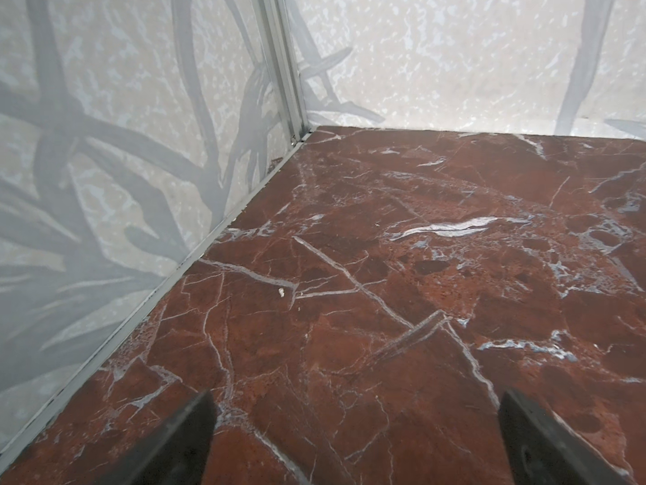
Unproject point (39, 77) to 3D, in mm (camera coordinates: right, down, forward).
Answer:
(-206, -113, 245)

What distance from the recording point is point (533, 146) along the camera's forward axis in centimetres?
33.0

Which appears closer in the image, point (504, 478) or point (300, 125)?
point (504, 478)

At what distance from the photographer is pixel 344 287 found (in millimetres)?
240

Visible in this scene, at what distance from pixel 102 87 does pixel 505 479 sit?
38.7cm

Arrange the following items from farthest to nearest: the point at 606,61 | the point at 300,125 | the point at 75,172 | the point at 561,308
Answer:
1. the point at 300,125
2. the point at 606,61
3. the point at 75,172
4. the point at 561,308

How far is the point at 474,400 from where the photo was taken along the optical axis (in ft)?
0.539

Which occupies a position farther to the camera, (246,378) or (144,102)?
(144,102)

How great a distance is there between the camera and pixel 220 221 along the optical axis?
1.389 feet

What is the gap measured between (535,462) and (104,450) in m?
0.222

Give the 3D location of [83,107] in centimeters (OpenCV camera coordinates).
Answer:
(-19.5, -10.4, 27.2)

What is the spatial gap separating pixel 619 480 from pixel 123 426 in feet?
0.775

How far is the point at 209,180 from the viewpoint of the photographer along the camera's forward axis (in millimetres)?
400

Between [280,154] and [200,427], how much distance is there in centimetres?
46.5

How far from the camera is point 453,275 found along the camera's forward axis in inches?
8.94

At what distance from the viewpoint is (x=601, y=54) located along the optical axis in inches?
12.03

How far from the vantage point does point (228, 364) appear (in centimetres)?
21.4

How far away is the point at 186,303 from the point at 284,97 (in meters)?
0.339

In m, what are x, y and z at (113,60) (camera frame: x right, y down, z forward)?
(-0.181, -0.149, 0.285)

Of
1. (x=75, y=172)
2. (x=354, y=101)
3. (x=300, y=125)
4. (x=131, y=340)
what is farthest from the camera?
(x=300, y=125)

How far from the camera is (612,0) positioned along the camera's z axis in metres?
0.279

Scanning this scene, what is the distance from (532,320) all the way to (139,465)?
0.214m

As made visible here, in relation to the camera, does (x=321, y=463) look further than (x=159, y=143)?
No
